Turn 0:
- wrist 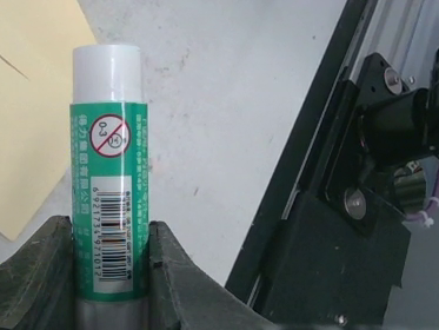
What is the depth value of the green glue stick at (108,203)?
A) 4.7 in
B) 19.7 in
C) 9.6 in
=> A
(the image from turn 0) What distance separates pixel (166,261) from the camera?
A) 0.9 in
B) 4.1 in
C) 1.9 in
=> B
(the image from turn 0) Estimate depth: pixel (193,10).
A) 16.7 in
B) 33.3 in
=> A
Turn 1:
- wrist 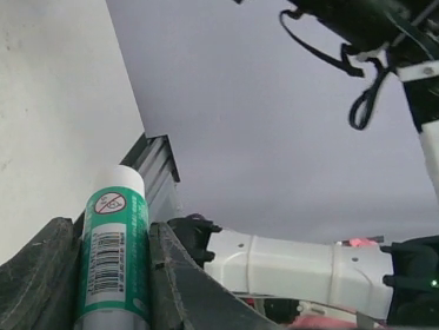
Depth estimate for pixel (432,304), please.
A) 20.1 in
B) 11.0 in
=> A
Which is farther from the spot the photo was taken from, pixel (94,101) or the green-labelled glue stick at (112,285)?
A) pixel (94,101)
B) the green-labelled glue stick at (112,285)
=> A
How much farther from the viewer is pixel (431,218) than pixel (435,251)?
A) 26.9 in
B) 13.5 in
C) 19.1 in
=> B
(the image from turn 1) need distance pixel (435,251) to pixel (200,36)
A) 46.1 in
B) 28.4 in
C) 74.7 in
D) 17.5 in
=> D
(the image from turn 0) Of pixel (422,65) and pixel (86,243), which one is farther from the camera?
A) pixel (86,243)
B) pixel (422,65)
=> B
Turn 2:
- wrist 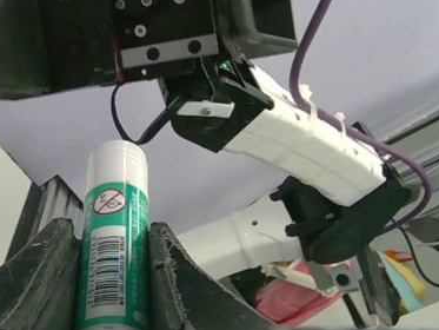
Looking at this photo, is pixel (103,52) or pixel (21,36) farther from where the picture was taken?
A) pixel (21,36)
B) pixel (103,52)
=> B
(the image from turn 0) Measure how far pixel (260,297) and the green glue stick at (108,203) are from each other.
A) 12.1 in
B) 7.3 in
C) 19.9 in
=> A
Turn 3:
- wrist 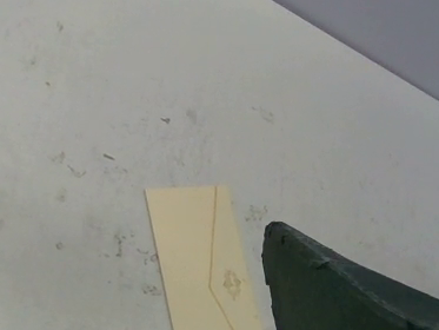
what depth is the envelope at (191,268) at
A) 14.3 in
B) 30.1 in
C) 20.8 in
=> C
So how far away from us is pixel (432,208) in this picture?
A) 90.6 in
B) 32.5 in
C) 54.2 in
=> B
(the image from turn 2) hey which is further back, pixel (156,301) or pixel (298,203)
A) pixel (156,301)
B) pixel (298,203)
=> B
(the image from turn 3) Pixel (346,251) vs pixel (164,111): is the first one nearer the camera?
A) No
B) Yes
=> A
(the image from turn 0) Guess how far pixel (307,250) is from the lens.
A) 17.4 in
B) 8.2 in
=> A
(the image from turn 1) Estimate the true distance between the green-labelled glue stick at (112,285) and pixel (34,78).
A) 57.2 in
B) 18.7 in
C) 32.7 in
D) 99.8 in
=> B
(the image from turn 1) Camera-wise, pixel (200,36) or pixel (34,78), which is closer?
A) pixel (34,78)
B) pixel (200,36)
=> A
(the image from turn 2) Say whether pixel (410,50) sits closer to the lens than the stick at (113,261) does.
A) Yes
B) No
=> B
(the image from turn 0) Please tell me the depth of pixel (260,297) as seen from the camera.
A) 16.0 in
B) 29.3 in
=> A
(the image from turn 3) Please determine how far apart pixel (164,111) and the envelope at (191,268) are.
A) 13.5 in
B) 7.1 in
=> B
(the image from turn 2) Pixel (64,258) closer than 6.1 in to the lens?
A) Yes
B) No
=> A
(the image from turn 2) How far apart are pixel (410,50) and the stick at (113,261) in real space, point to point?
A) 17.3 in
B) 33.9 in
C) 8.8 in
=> B
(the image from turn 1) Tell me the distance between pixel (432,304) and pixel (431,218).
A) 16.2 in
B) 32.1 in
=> A
